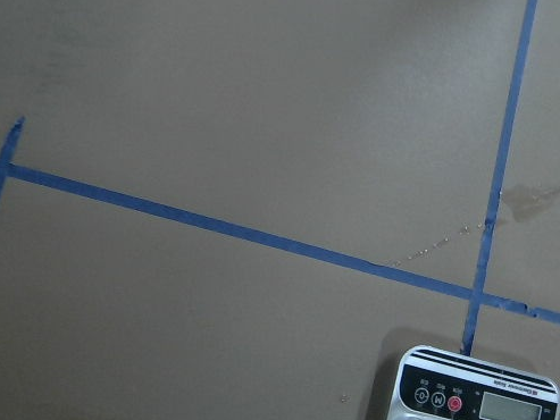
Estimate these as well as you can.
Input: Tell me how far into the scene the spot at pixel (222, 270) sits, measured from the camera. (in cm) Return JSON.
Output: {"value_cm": 42.9}
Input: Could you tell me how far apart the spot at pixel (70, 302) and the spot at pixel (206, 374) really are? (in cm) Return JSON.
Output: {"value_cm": 11.9}
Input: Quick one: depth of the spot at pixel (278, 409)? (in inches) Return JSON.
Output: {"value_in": 16.8}
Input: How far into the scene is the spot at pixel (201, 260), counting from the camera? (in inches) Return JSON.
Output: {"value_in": 16.8}
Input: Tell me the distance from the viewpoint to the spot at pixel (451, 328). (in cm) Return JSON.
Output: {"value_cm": 45.5}
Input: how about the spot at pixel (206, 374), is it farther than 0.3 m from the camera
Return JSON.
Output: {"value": true}
